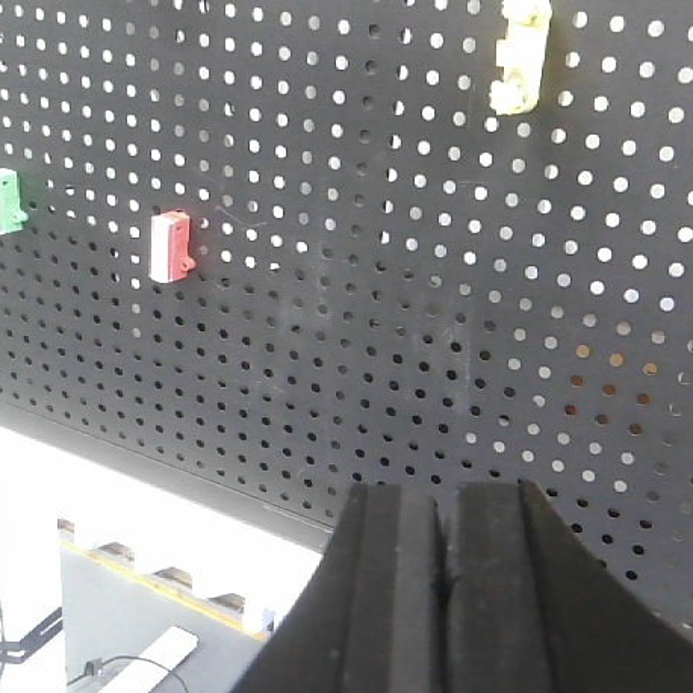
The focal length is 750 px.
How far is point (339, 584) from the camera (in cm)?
8.6
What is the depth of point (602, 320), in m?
0.35
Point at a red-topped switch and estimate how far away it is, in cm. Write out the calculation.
Position in the image: (168, 247)
Edges: (172, 211), (172, 282)
Size in the image = 282 - 211 = 71 px
True size ≈ 4.0 cm
Distance = focal length * true size / size in the image = 750 * 4.0 / 71 = 42.3 cm
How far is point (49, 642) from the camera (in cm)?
108.5
